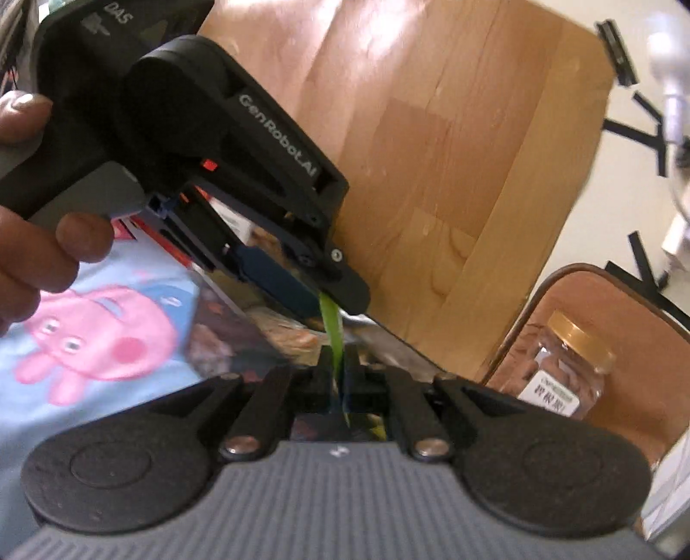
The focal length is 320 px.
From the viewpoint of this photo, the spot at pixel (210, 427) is 6 cm away.
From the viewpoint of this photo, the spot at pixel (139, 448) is 5 cm away.
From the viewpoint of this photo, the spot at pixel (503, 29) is 28 cm away.
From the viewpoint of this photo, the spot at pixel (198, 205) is 16 cm away.
